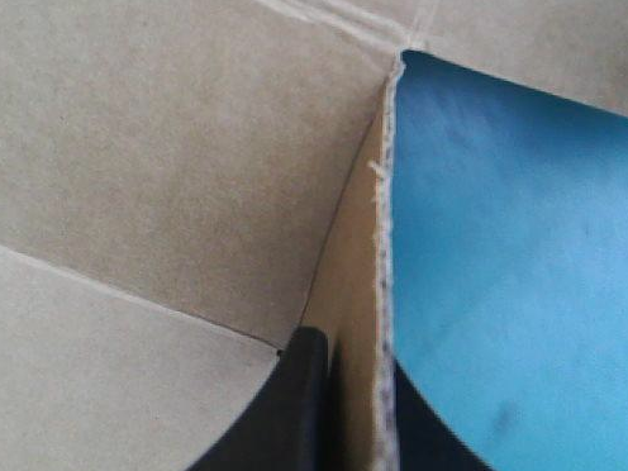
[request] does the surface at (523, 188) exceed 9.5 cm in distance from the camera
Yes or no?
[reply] Yes
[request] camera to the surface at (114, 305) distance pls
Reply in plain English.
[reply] The distance between the lens and the surface at (114, 305) is 0.19 m.
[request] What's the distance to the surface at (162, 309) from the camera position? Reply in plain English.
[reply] Measured from the camera, the surface at (162, 309) is 0.19 m away.
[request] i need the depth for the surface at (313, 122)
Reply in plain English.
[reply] The z-distance from the camera to the surface at (313, 122) is 0.17 m.
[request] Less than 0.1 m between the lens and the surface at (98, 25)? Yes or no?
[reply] No
